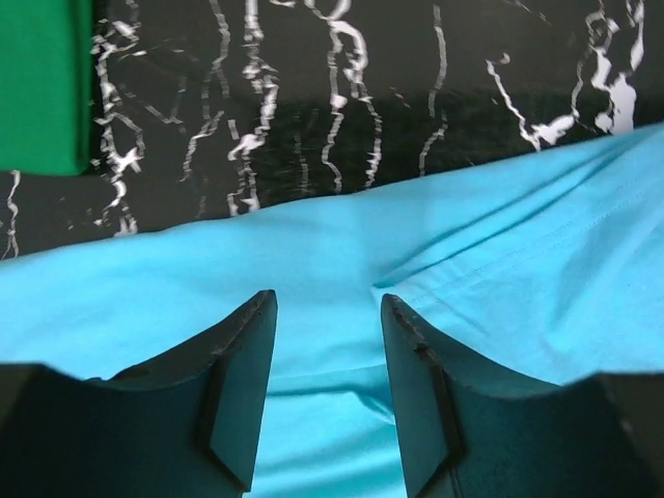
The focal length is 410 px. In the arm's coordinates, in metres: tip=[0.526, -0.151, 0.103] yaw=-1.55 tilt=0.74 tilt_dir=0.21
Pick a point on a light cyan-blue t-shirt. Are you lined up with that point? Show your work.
Light cyan-blue t-shirt: pixel (529, 256)
Where the gripper would land if it went straight down: (353, 267)
Error right in the picture ~ 0.091 m
Error up in the picture ~ 0.010 m
Picture right, in the arm's axes = (cos(yaw), sin(yaw)) = (cos(-1.55), sin(-1.55)) = (0.021, -1.000)
Picture up, in the arm's axes = (-sin(yaw), cos(yaw)) = (1.000, 0.021)
Move = error right * picture right + error up * picture up = 0.091 * (0.021, -1.000) + 0.010 * (1.000, 0.021) = (0.012, -0.091) m
Goal = tip + move = (0.526, -0.151) + (0.012, -0.091) = (0.538, -0.242) m
Distance to move = sqrt(0.012**2 + (-0.091)**2) = 0.092 m
Lined up (within 0.02 m)? 0.092 >= 0.02, so no
